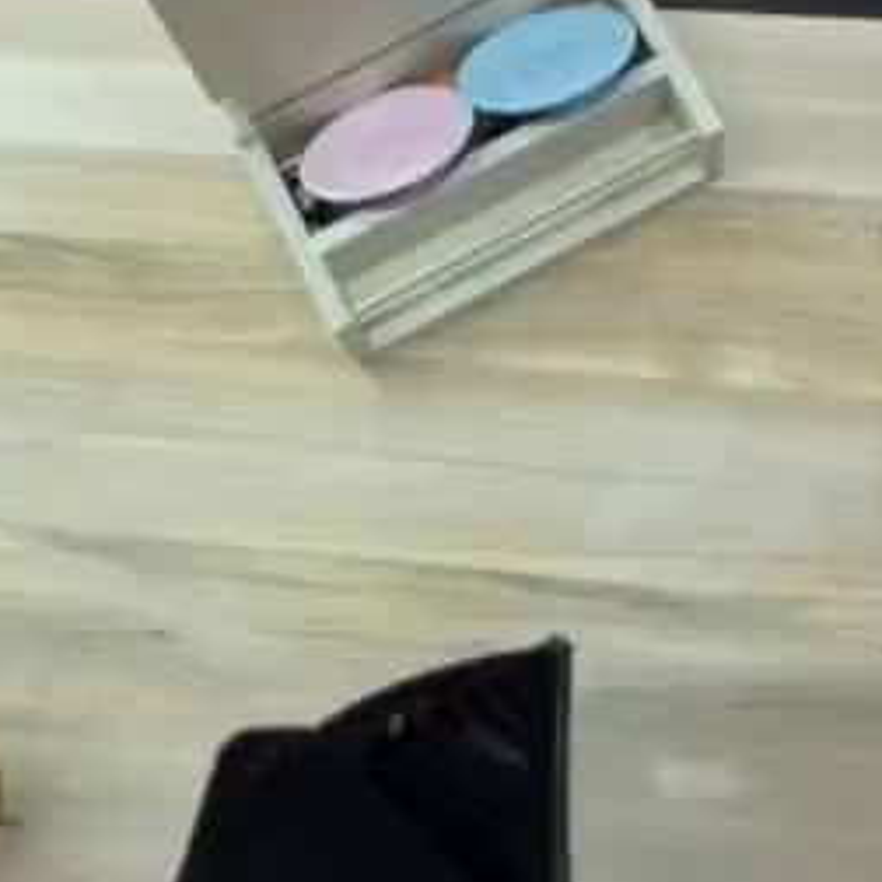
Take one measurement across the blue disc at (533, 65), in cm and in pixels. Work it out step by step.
True size ≈ 8.0 cm
Opposite edges: (460, 90), (636, 32)
Size in the image = √((636 − 460)² + (90 − 32)²) = 185 px
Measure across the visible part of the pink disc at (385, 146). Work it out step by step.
True size ≈ 7.9 cm
Opposite edges: (304, 187), (467, 106)
Size in the image = √((467 − 304)² + (187 − 106)²) = 182 px
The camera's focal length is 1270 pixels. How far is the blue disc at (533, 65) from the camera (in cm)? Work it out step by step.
Distance from the camera = focal length × true size / size in the image = 1270 × 8.0 / 185 = 54.9 cm
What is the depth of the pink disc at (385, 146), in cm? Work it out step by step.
Distance from the camera = focal length × true size / size in the image = 1270 × 7.9 / 182 = 55.1 cm
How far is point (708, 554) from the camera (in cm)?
54.3
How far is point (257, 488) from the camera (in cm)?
57.1
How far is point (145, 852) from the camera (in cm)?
54.3
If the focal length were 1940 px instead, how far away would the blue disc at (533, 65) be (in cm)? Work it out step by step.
Distance from the camera = focal length × true size / size in the image = 1940 × 8.0 / 185 = 83.9 cm
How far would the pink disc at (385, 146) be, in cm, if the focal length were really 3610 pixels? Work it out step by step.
Distance from the camera = focal length × true size / size in the image = 3610 × 7.9 / 182 = 156.7 cm
